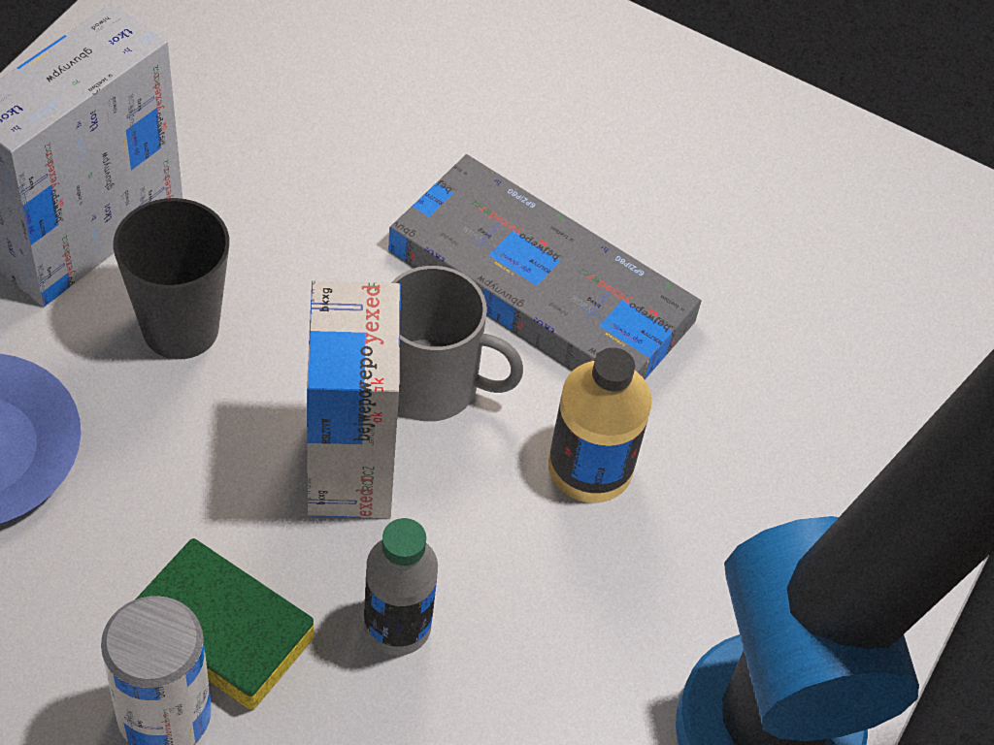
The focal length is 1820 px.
Which is further into the scene, the cup at pixel column 174, row 258 or the can at pixel column 157, row 672?
=> The cup.
Given 1 meter, is pixel column 27, row 199 nearer the camera than that? Reply YES or NO.
=> NO.
How far off is the sponge at pixel column 235, row 621 from whoever took this picture?
=> About 1.30 meters.
So how far away from us is pixel column 272, row 664 in this picture?
=> About 1.29 meters.
Give me the depth of the box at pixel column 352, row 398.
=> About 1.26 meters.
Report the point-to-point distance between the can at pixel column 157, row 672 and pixel column 141, row 208.
=> About 0.40 meters.
distance pixel column 418, row 345 and the cup at pixel column 174, row 258
=> About 0.23 meters.
